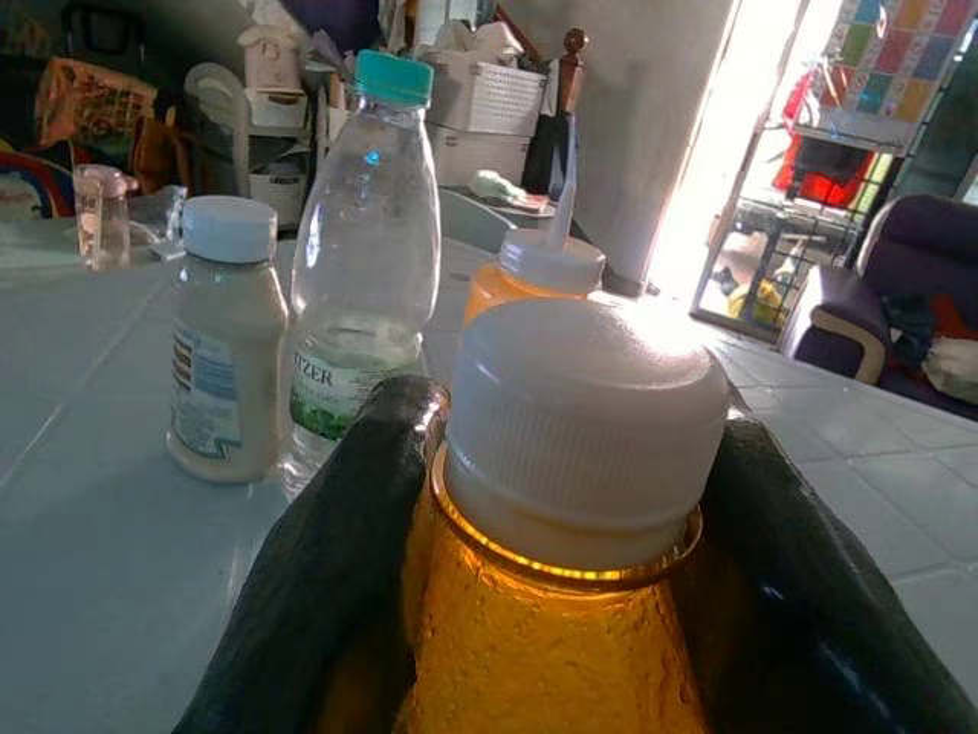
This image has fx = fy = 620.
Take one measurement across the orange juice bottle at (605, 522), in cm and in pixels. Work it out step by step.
Actual size ≈ 2.9 cm
Opposite edges: (434, 512), (699, 529)
Apparent size = sqrt((699 - 434)^2 + (529 - 512)^2) = 266 px
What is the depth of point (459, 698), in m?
0.07
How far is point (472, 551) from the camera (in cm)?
6.4
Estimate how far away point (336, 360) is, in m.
0.26
